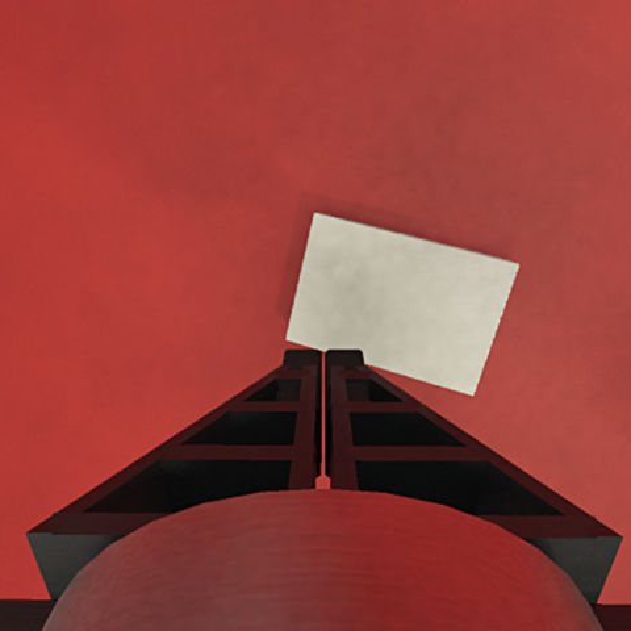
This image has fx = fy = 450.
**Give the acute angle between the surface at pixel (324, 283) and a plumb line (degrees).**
90

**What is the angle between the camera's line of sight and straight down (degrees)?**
18

